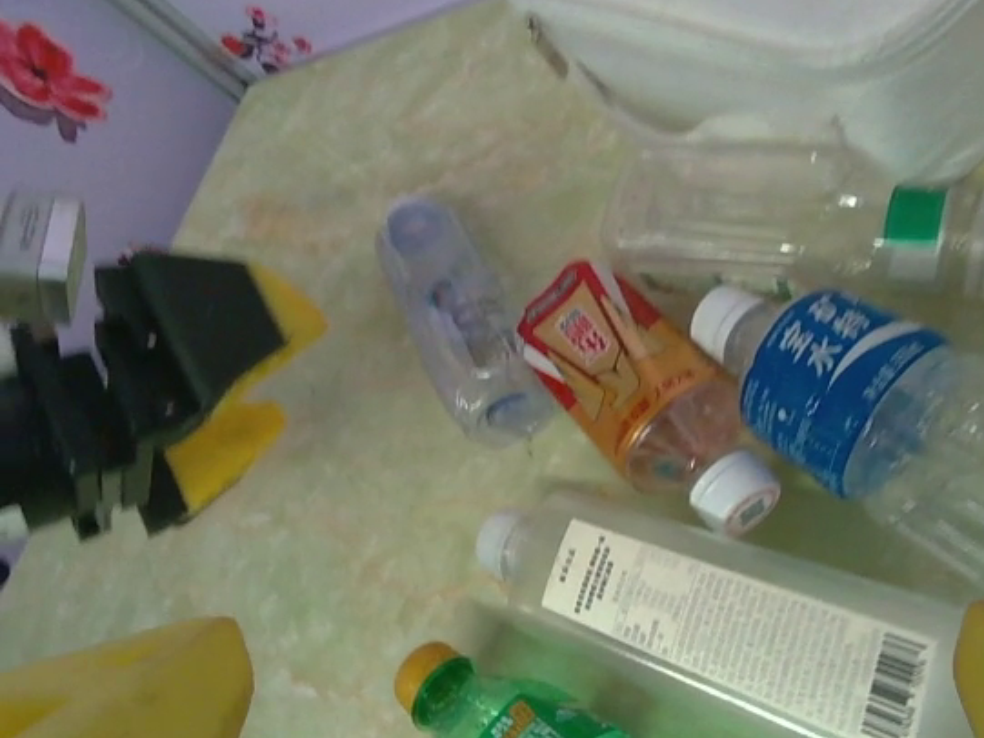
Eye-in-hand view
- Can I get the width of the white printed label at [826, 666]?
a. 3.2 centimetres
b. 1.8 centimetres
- a
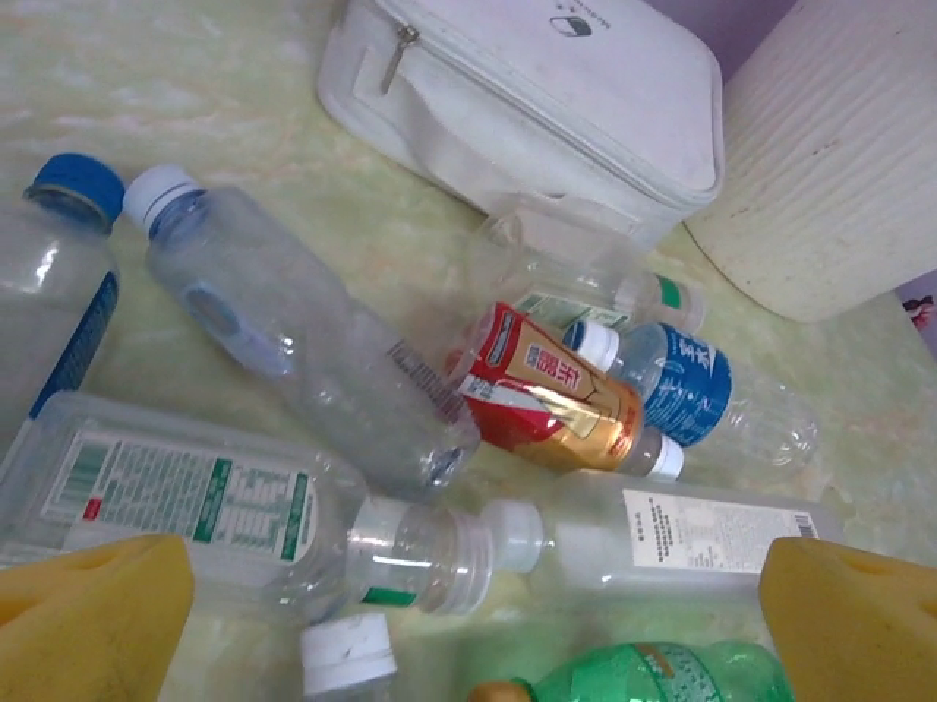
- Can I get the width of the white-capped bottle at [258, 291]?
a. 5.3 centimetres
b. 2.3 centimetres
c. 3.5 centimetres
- a
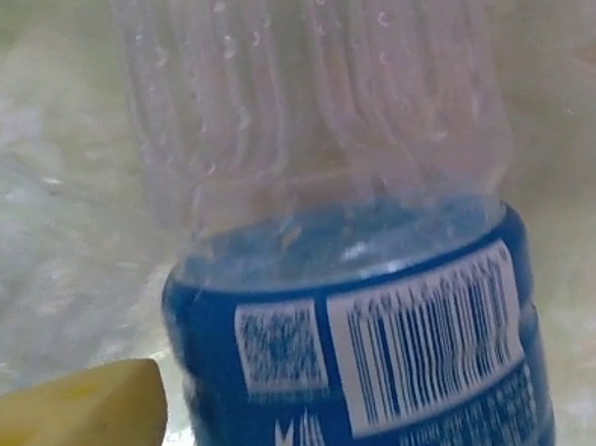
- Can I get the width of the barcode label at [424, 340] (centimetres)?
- 1.9 centimetres
